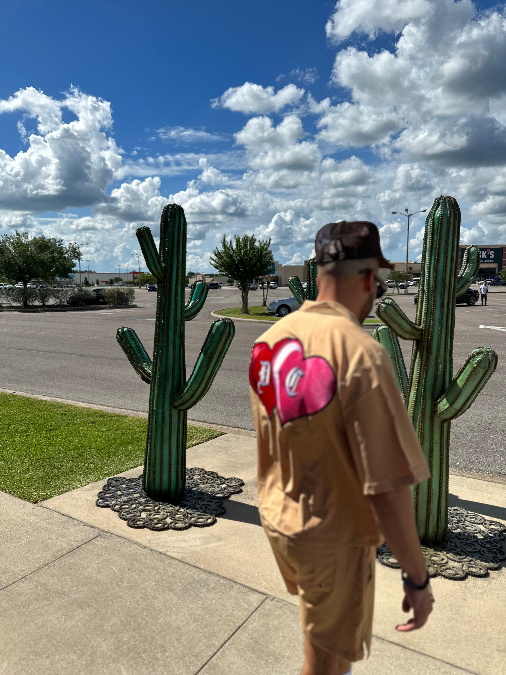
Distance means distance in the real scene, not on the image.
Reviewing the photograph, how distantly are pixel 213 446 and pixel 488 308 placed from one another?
29177 millimetres

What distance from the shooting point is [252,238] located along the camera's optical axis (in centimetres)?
2620

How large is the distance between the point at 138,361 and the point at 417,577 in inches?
135

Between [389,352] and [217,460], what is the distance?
8.11ft

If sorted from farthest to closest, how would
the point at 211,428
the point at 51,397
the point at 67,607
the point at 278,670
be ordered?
the point at 51,397, the point at 211,428, the point at 67,607, the point at 278,670

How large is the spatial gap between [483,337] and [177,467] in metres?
14.4

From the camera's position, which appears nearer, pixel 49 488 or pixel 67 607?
pixel 67 607

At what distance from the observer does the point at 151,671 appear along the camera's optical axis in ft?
8.09

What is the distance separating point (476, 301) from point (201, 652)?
39220 mm

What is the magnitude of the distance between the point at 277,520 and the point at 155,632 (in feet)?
4.97

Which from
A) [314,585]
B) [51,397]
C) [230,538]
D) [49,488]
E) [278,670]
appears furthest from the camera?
[51,397]

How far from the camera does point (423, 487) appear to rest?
11.8ft

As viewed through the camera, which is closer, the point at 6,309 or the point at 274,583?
the point at 274,583

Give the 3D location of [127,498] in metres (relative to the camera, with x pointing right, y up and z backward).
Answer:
(-1.05, -1.35, -4.41)

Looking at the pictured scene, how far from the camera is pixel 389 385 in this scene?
1.49 m

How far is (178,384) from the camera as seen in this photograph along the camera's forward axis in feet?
14.4

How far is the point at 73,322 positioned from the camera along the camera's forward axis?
23047 millimetres

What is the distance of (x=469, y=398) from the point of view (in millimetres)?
3363

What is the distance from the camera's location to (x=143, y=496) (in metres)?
4.49

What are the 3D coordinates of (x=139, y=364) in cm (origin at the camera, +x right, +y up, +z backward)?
(-99, -24, -460)

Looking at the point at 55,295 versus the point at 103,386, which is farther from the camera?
the point at 55,295

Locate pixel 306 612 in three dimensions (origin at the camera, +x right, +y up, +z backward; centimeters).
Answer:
(17, -88, -168)

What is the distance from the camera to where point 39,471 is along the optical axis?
5035 millimetres
